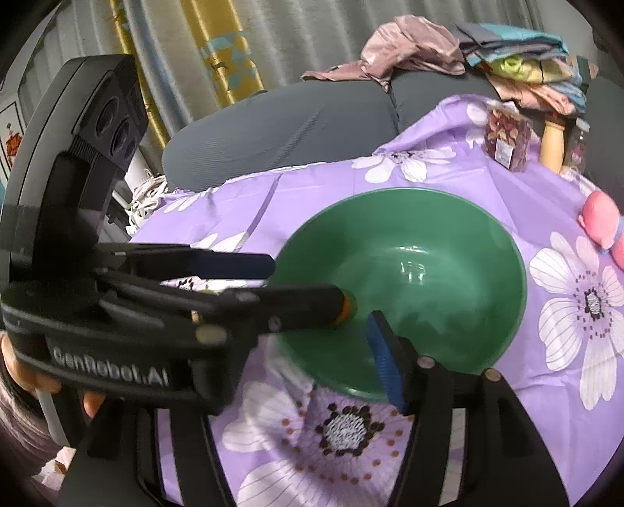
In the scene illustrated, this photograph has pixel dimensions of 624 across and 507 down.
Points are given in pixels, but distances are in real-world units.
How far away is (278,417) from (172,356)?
14.3 cm

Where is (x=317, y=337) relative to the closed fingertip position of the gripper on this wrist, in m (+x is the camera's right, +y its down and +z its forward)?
(0.002, 0.028, 0.051)

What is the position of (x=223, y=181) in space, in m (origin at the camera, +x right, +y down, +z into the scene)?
(-0.267, -0.221, 0.658)

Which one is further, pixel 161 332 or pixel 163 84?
pixel 163 84

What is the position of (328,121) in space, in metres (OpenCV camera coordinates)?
(0.038, -0.322, 0.515)

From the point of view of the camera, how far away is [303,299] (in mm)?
93

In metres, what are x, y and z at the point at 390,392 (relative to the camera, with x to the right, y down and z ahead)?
(0.029, 0.052, 0.077)

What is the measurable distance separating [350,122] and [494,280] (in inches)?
19.08

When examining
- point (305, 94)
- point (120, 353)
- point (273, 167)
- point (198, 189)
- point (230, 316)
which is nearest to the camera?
point (120, 353)

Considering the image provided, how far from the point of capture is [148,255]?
0.11m

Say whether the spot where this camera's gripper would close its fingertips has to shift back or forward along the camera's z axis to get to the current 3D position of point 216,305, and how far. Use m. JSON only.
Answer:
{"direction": "back", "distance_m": 0.063}

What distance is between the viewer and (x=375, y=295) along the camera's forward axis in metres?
0.24

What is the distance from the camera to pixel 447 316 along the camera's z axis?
196 mm

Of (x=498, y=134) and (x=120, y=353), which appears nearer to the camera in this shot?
(x=120, y=353)

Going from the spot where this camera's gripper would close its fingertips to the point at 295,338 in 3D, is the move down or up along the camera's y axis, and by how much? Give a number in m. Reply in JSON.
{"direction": "down", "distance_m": 0.022}

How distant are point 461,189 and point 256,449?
0.41m

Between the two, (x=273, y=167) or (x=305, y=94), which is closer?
(x=305, y=94)

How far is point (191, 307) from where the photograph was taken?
0.06 m

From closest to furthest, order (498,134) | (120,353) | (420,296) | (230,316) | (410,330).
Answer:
1. (120,353)
2. (230,316)
3. (410,330)
4. (420,296)
5. (498,134)

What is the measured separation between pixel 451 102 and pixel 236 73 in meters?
0.87

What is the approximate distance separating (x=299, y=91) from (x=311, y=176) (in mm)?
261

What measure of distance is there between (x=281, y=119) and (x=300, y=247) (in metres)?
0.46

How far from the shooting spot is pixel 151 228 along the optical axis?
0.57 metres

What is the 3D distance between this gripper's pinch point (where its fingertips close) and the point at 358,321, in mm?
101

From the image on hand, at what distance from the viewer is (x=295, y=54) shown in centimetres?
71.8

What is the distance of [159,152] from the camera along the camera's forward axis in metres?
1.06

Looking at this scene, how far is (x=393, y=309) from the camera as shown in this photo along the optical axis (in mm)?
223
